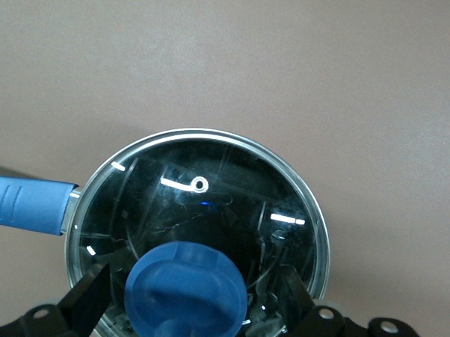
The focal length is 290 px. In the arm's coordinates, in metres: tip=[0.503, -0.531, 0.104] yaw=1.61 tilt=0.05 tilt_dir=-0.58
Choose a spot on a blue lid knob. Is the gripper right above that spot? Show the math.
Blue lid knob: at (186, 278)
Spot straight below the gripper: (194, 270)
Error right in the image ≈ -0.001 m
Error up in the image ≈ 0.011 m (as if seen from straight overhead; perspective puts the point's pixel below the landing spot)
Image right, in the arm's axes = (cos(yaw), sin(yaw)) = (cos(1.61), sin(1.61)) = (-0.039, 0.999)
Image up, in the arm's axes = (-sin(yaw), cos(yaw)) = (-0.999, -0.039)
Move = error right * image right + error up * image up = -0.001 * (-0.039, 0.999) + 0.011 * (-0.999, -0.039) = (-0.011, -0.001) m
New position = tip + move = (0.503, -0.531) + (-0.011, -0.001) = (0.492, -0.532) m
Length of the move = sqrt((-0.011)^2 + (-0.001)^2) = 0.011 m
Lined up (within 0.02 m)? 0.011 < 0.02, so yes
